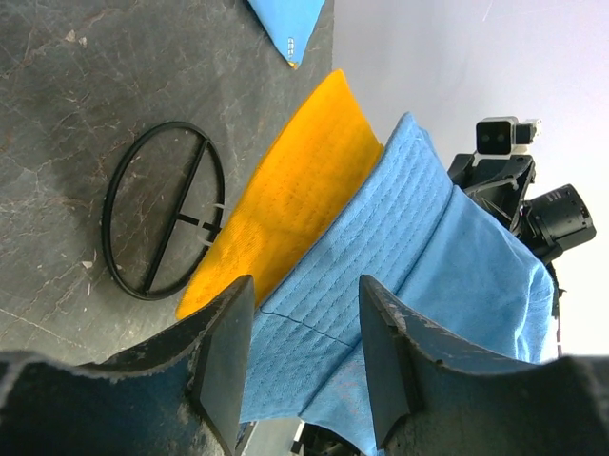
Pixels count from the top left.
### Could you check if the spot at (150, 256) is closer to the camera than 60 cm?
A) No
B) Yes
B)

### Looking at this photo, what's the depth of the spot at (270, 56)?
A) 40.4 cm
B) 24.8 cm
A)

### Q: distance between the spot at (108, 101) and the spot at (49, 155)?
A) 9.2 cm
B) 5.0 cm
B)

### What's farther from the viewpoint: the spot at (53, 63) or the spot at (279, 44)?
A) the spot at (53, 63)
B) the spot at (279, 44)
B)

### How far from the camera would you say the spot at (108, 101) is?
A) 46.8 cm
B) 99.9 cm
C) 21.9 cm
C)

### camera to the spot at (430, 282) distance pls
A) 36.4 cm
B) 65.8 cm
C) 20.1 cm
C)

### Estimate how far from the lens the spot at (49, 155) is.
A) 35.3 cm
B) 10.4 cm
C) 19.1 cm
C)

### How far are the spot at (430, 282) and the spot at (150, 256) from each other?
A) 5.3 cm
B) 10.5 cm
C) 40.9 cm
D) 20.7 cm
D)

